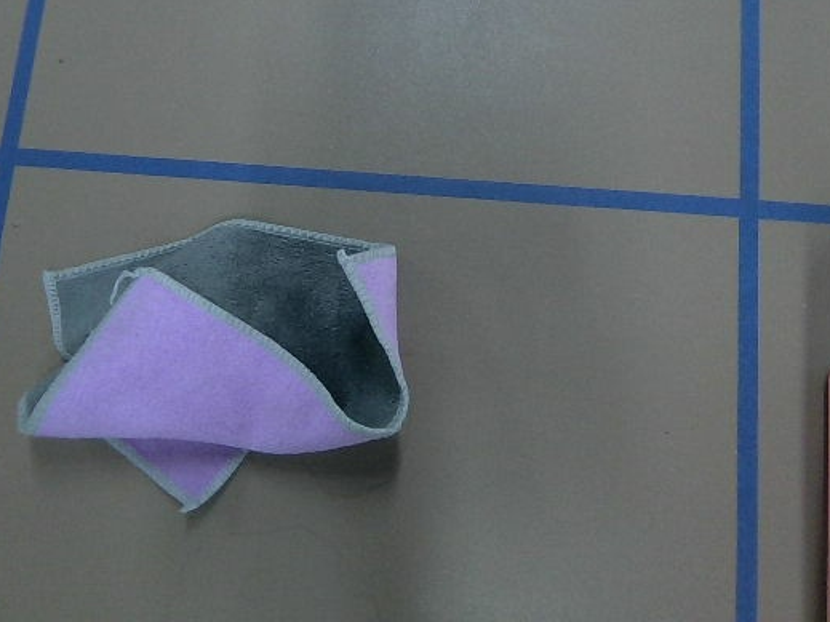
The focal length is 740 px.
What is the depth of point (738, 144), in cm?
39.5
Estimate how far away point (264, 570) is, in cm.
36.7
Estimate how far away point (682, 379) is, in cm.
37.5
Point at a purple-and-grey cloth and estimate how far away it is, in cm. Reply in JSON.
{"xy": [216, 346], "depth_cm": 34.3}
